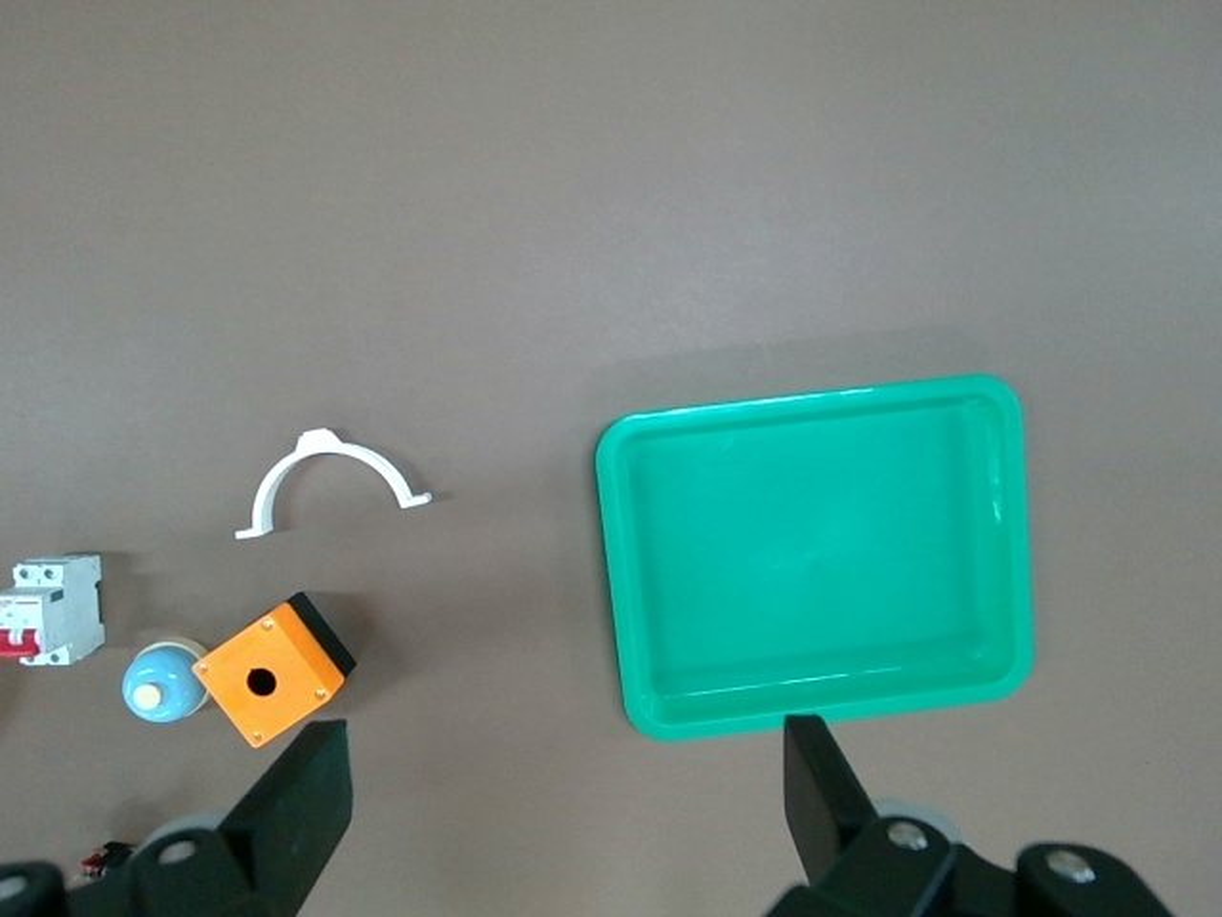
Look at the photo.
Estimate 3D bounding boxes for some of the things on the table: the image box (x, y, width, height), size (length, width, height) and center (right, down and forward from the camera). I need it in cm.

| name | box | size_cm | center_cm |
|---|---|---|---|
| white plastic arch | [235, 428, 197, 111] | [15.0, 7.2, 1.8] | [-22.3, 1.4, 57.7] |

